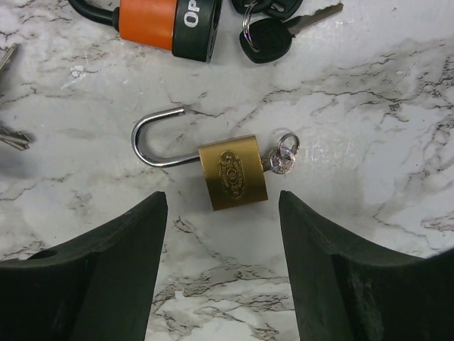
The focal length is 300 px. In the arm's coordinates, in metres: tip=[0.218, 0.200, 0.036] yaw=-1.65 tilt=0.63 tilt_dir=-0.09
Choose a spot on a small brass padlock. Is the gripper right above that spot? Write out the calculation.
Small brass padlock: pixel (231, 175)
Spot straight below the gripper: (223, 191)
Offset right in the image ≈ 0.004 m
Offset up in the image ≈ 0.008 m
Image right, in the arm's axes = (cos(yaw), sin(yaw)) = (cos(-1.65), sin(-1.65)) = (-0.079, -0.997)
Image up, in the arm's axes = (-sin(yaw), cos(yaw)) = (0.997, -0.079)
Move = offset right · image right + offset up · image up = 0.004 · (-0.079, -0.997) + 0.008 · (0.997, -0.079) = (0.008, -0.005) m
Goal = tip + move = (0.218, 0.200) + (0.008, -0.005) = (0.226, 0.195) m
Length of the move = √(0.008² + (-0.005)²) = 0.009 m
Lined up (within 0.02 m)? 0.009 < 0.02, so yes
